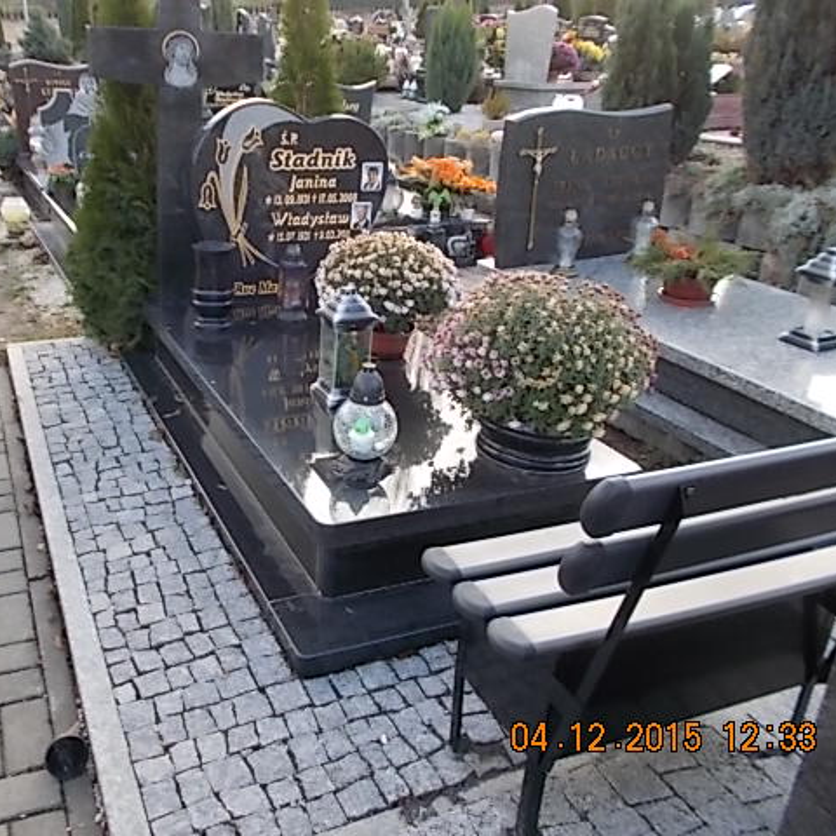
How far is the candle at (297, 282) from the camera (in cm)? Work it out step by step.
Edge pixels: (295, 243), (293, 322)
Real size ≈ 33.4 cm
Size in the image = √((295 − 293)² + (322 − 243)²) = 79 px
Focal length ≈ 840 px
Distance = focal length × real size ÷ size in the image = 840 × 33.4 ÷ 79 = 355.1 cm
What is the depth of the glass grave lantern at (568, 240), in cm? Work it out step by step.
Edge pixels: (570, 208), (567, 273)
Real size ≈ 32.4 cm
Size in the image = √((570 − 567)² + (273 − 208)²) = 65 px
Distance = focal length × real size ÷ size in the image = 840 × 32.4 ÷ 65 = 418.7 cm
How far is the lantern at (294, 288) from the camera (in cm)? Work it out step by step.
Edge pixels: (295, 244), (292, 322)
Real size ≈ 33.2 cm
Size in the image = √((295 − 292)² + (322 − 244)²) = 78 px
Distance = focal length × real size ÷ size in the image = 840 × 33.2 ÷ 78 = 357.5 cm
